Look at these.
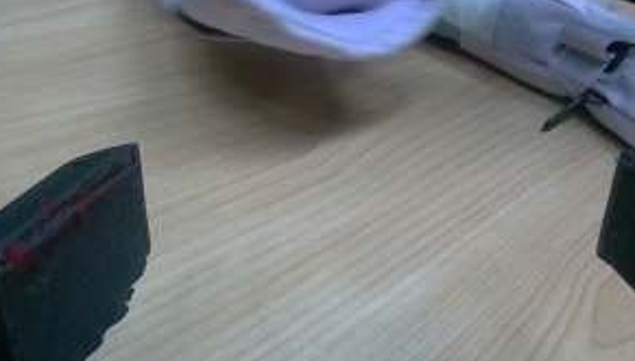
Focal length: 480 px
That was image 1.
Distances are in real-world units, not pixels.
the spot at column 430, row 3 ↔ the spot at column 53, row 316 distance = 195 millimetres
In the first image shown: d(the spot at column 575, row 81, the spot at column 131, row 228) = 242 millimetres
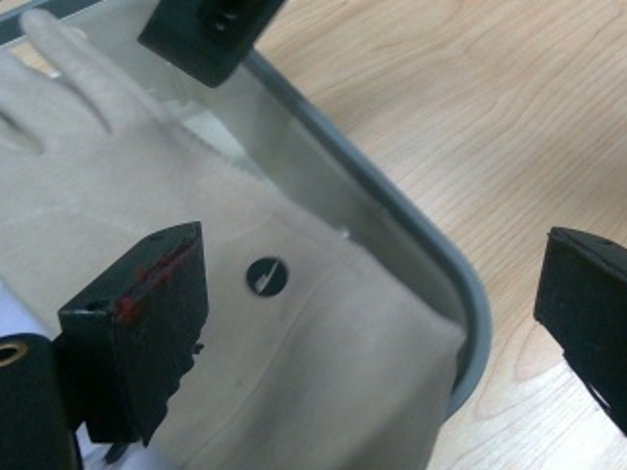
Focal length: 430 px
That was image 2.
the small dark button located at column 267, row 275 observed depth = 141 millimetres
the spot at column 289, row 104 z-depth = 187 millimetres
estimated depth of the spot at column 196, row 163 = 161 millimetres
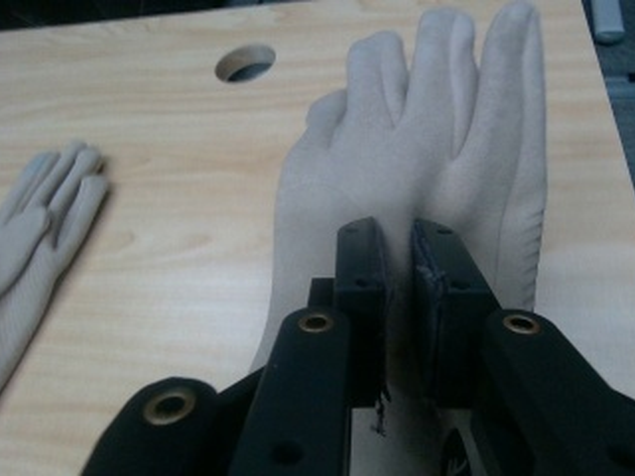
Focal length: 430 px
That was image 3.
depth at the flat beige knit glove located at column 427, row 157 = 119 millimetres
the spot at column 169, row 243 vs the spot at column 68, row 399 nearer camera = The spot at column 68, row 399
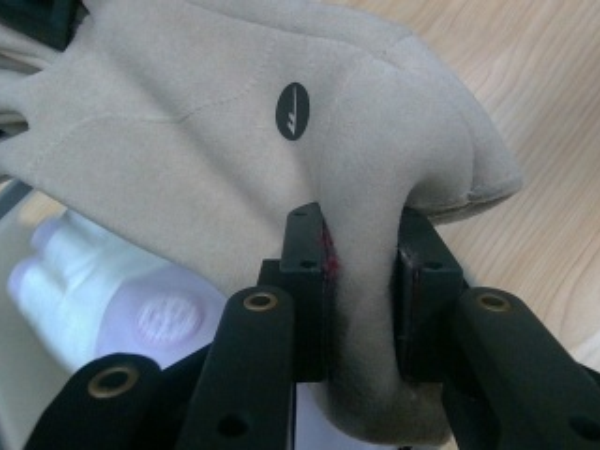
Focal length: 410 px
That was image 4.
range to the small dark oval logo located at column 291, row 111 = 119 millimetres
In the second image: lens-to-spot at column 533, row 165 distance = 267 millimetres
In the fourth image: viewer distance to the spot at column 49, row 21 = 120 millimetres
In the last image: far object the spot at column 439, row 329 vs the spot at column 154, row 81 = The spot at column 154, row 81
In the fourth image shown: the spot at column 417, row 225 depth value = 94 millimetres
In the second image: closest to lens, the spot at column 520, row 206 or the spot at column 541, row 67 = The spot at column 520, row 206
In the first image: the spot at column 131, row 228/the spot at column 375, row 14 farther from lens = The spot at column 375, row 14
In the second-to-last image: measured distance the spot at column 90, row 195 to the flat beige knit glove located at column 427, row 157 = 237 millimetres
